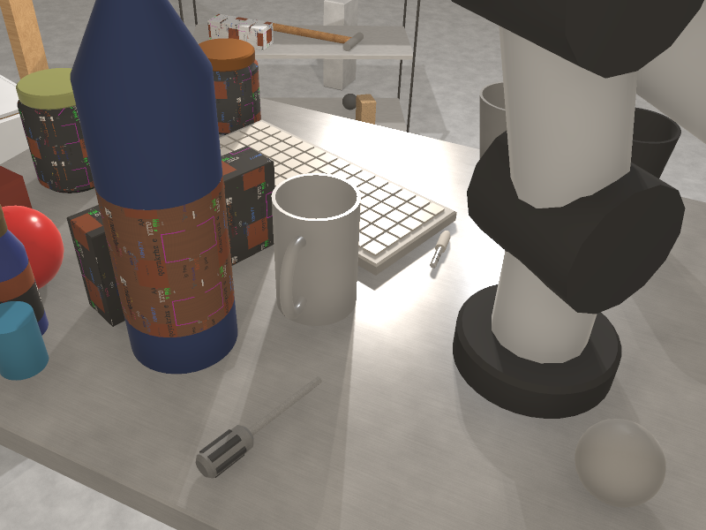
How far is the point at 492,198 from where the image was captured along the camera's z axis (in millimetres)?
482

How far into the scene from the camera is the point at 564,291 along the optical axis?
44.5 centimetres

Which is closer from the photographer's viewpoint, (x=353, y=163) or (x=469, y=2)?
(x=469, y=2)

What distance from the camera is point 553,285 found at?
454mm

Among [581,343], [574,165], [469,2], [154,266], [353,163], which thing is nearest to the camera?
[469,2]

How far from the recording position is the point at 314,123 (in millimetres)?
908

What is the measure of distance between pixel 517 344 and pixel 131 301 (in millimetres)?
291

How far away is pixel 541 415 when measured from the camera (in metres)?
0.522

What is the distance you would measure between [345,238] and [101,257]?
7.63 inches

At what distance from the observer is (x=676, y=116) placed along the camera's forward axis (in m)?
0.429

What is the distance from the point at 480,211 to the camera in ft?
1.639

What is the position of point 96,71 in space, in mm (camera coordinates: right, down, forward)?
(-151, -114, 411)

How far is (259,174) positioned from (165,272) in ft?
0.571

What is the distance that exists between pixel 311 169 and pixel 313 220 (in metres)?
0.256

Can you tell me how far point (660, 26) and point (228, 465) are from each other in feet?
1.223

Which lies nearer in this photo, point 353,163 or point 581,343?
point 581,343

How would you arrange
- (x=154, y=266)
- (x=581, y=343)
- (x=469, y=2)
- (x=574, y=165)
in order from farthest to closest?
(x=581, y=343) > (x=154, y=266) > (x=574, y=165) > (x=469, y=2)

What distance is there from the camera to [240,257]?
2.187 ft

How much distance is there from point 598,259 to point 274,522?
26.8 centimetres

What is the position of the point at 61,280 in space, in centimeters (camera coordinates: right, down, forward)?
(-26.8, 1.4, 64.0)

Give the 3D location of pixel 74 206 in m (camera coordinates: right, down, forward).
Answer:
(-0.295, -0.062, 0.737)

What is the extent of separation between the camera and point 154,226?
466 mm

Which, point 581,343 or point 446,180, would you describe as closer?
point 581,343
